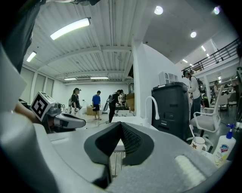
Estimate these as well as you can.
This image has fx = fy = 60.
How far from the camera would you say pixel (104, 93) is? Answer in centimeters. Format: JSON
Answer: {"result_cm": 395}
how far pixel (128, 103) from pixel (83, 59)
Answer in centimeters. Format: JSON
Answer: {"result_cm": 272}
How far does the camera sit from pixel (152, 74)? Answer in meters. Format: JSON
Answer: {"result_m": 1.97}
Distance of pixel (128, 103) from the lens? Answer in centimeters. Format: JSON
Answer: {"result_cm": 213}
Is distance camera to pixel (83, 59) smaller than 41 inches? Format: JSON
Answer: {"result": false}
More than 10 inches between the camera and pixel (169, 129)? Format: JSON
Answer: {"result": true}
